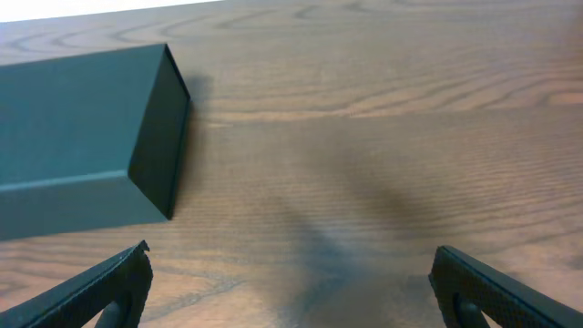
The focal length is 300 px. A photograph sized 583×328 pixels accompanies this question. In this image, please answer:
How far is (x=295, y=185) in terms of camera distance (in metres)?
0.297

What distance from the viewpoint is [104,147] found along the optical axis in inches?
9.35

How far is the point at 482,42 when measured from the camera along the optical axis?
41.4 cm

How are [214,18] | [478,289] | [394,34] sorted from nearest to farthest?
[478,289]
[394,34]
[214,18]

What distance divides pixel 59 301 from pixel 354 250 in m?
0.222

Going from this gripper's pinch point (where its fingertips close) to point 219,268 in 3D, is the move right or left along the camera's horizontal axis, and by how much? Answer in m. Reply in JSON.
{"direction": "left", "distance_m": 0.059}

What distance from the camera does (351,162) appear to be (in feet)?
1.009

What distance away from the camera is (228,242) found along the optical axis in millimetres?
266

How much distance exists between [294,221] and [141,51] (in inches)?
9.76

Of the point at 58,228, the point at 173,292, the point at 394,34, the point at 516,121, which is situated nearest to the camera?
the point at 173,292

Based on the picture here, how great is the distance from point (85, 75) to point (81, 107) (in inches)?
2.08

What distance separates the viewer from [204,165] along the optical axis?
32.3 cm

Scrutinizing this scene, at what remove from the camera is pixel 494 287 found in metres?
0.068

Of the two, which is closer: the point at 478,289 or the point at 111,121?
the point at 478,289

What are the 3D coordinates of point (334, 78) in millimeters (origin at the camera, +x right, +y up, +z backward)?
(61, 112, -394)

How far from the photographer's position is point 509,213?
0.845ft

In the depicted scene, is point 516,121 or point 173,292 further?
point 516,121

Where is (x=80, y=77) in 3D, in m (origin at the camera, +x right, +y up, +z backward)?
(-0.211, 0.086, -0.296)

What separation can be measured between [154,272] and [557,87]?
48.1 centimetres

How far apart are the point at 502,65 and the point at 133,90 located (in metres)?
0.440

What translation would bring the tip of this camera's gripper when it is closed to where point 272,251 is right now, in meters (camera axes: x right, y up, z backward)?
(-0.014, -0.042, -0.163)

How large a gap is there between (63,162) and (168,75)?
5.69 inches

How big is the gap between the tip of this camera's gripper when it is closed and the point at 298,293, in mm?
156

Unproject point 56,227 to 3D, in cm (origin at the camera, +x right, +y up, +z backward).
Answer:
(-21.6, -6.0, -27.3)

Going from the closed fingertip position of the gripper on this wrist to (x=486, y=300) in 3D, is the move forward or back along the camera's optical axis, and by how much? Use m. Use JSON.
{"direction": "back", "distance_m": 0.025}

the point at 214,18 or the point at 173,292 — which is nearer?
the point at 173,292

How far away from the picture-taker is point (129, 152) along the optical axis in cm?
23.4
